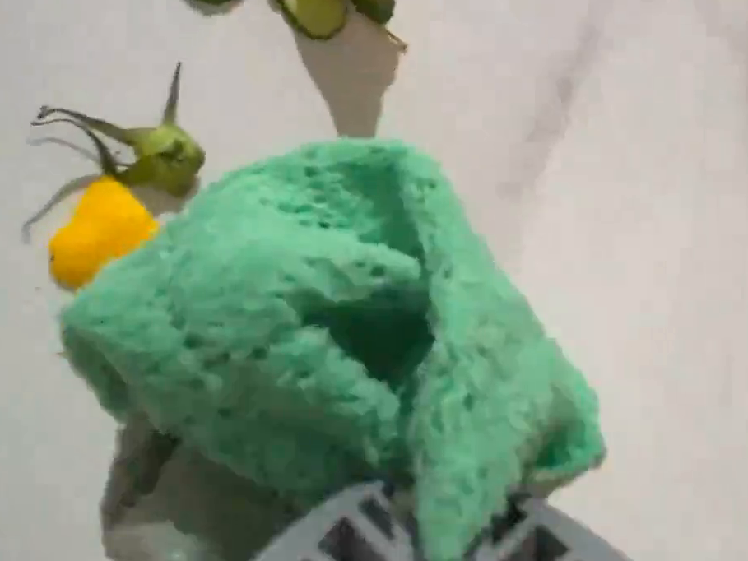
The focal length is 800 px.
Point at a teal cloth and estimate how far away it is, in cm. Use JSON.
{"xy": [329, 303], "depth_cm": 9.9}
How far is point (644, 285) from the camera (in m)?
0.369
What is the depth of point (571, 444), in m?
0.108
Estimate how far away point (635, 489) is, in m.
0.315
